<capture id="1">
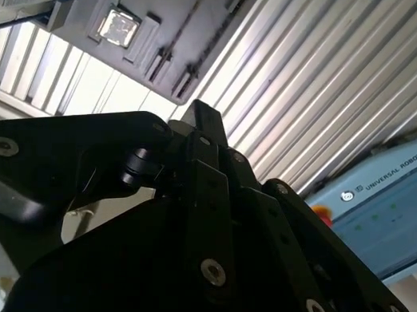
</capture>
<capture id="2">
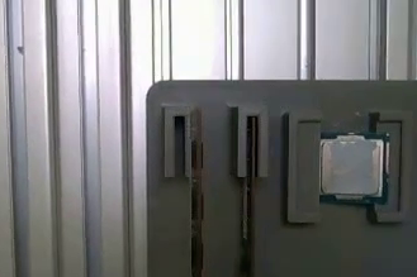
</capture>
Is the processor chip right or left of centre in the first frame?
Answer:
left
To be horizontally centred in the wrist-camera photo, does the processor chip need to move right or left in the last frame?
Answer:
left
